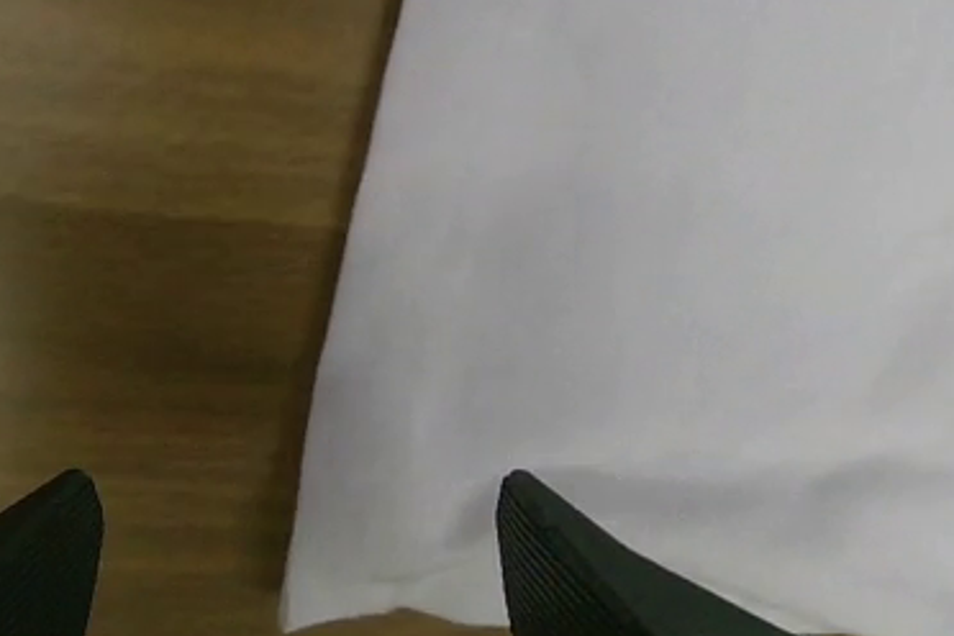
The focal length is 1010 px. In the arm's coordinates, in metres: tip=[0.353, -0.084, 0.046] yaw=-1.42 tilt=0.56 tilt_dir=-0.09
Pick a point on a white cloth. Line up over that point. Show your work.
White cloth: pixel (752, 226)
Going straight down, the gripper lands at: (272, 417)
Offset right in the image: about 0.085 m
Offset up in the image: about 0.032 m
Image right, in the arm's axes = (cos(yaw), sin(yaw)) = (cos(-1.42), sin(-1.42)) = (0.150, -0.989)
Image up, in the arm's axes = (-sin(yaw), cos(yaw)) = (0.989, 0.150)
Move = offset right * image right + offset up * image up = 0.085 * (0.150, -0.989) + 0.032 * (0.989, 0.150) = (0.044, -0.079) m
Goal = tip + move = (0.353, -0.084) + (0.044, -0.079) = (0.397, -0.163) m
Distance to move = sqrt(0.044^2 + (-0.079)^2) = 0.090 m
Lined up before the move (within 0.02 m)? 0.090 >= 0.02, so no
